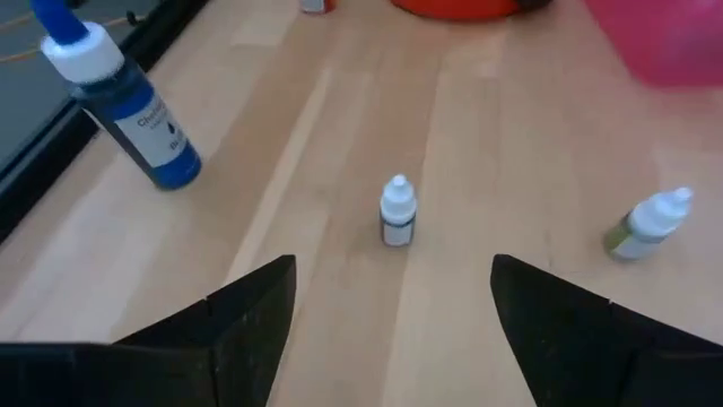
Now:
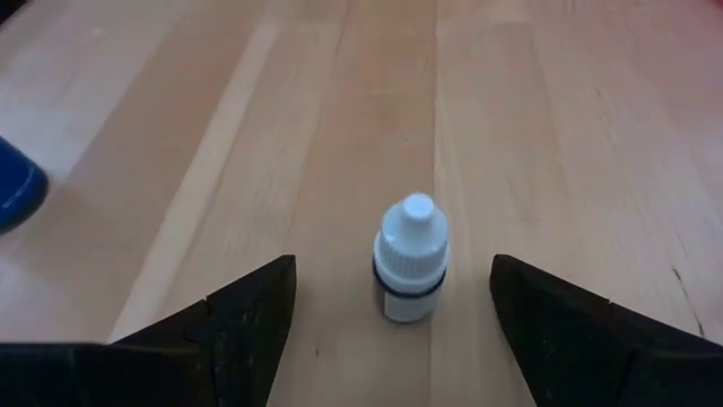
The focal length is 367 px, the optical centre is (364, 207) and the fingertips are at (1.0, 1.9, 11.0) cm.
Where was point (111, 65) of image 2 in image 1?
[231, 88]
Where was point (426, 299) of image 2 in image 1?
[405, 229]
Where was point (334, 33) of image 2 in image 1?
[370, 79]
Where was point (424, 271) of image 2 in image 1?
[404, 210]
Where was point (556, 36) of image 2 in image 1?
[515, 89]
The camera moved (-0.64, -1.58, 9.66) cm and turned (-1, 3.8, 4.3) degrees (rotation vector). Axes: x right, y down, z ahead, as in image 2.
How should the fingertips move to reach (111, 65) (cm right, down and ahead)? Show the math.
Match in image 1: (231, 88)
Lens distortion: small
Without the rotation = (231, 88) rotated by (1, -3.8, -4.3) degrees = (193, 89)
Parallax in x = 193 - 111 = 82 px
Pixels from centre = 193 - 364 = -171 px
Depth = (focal length · move right - pixels from centre · move ahead) / parallax = (367 · (-0.64) - (-171) · 9.66) / 82 = (-234.88 - (-1651.86)) / 82 = 1416.98 / 82 = 17.3 cm
Right of the camera ≈ -12.1 cm
Down from the camera ≈ -6.8 cm
Offset = (right, down, depth) - fingertips = (-12.1, -6.8, 17.3) - (1.0, 1.9, 11.0) = (-13.1, -8.7, 6.3) cm
Between the fingers? no
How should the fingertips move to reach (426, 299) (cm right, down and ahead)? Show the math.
Match in image 1: (405, 229)
Lens distortion: small
Without the rotation = (405, 229) rotated by (1, -3.8, -4.3) degrees = (382, 220)
Parallax in y = 220 - 299 = -79 px
Pixels from centre = 220 - 207 = 13 px
Depth = (focal length · move down - pixels from centre · move ahead) / parallax = (367 · (-1.58) - 13 · 9.66) / (-79) = (-579.86 - 125.58) / (-79) = -705.44 / (-79) = 8.9 cm
Right of the camera = (x - centre x) · depth / focal length = (426 - 364) · 8.9 / 367 = 1.5 cm
Down from the camera = (y - centre y) · depth / focal length = (299 - 207) · 8.9 / 367 = 2.2 cm
Offset = (right, down, depth) - fingertips = (1.5, 2.2, 8.9) - (1.0, 1.9, 11.0) = (0.5, 0.3, -2.1) cm
Between the fingers? yes
